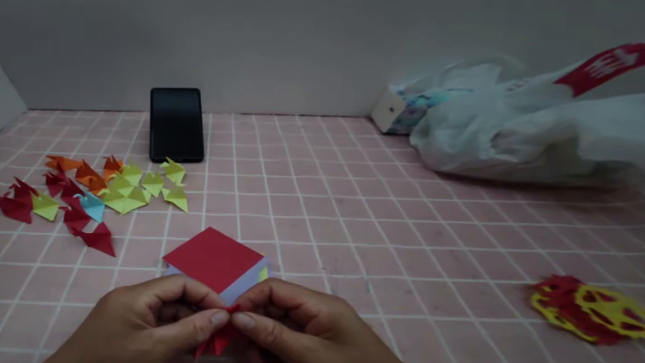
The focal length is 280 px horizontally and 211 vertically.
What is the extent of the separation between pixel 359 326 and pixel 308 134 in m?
0.427

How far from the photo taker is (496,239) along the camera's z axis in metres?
0.405

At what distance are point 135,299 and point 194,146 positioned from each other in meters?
0.325

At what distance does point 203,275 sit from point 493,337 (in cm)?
24.8

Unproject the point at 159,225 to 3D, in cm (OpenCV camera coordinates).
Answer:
(-16.7, 5.8, 27.2)

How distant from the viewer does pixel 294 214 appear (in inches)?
13.76

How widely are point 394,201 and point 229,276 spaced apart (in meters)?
0.257

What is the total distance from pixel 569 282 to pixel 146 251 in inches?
16.21

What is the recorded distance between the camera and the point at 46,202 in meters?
0.244

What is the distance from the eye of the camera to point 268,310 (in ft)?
0.620

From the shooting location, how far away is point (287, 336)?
160mm

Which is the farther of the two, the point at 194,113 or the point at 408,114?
the point at 408,114

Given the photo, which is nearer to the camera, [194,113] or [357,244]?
[357,244]

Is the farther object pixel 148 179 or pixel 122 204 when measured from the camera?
pixel 148 179

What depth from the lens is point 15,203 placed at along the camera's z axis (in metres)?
0.219

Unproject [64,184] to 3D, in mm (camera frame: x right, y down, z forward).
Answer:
(-287, -8, 258)

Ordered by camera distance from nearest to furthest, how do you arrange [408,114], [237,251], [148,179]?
1. [237,251]
2. [148,179]
3. [408,114]

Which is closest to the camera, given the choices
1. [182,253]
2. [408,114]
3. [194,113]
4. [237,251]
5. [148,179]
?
[182,253]

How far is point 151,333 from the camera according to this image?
0.121 meters

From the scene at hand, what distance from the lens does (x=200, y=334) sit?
0.139 metres

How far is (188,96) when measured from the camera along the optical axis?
0.436m

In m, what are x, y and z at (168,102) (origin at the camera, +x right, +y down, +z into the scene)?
(-0.222, -0.163, 0.418)

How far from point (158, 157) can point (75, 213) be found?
16.4 centimetres
